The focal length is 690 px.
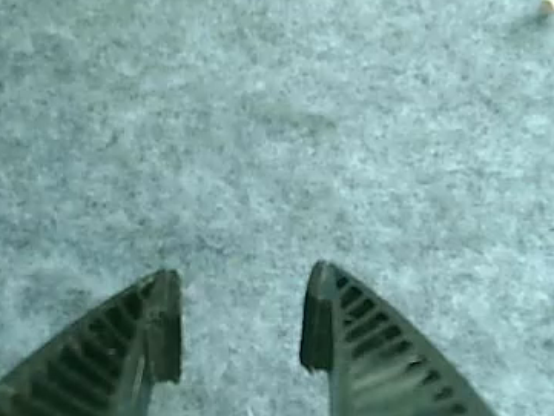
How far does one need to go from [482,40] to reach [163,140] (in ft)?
0.251

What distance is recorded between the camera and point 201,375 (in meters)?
0.141

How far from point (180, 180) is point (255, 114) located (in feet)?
0.071

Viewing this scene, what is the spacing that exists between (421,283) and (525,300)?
2.4 cm

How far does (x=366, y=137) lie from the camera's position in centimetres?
15.2

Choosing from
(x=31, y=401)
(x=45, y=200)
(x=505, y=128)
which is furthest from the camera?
(x=505, y=128)

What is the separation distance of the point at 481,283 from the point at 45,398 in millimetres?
99

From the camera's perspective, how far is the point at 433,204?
0.154 m

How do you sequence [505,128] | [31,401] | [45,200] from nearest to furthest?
[31,401] < [45,200] < [505,128]

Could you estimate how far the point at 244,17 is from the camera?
0.486ft

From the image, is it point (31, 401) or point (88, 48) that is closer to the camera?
point (31, 401)

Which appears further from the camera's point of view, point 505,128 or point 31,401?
point 505,128

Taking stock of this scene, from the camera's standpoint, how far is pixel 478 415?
0.296ft

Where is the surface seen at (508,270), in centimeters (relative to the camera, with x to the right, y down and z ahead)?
(5.0, 1.3, 15.6)

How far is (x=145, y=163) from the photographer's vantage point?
14.2 cm

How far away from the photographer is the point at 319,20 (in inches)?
5.97

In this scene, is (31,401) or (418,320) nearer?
(31,401)

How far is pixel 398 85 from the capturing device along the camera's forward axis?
0.506 ft

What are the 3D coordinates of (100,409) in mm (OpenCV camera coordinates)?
(-22, 25, 89)

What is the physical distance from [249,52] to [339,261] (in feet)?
0.160

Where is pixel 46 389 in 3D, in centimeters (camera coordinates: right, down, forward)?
(-3.0, 2.3, 9.0)

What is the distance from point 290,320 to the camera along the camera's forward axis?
0.145 meters
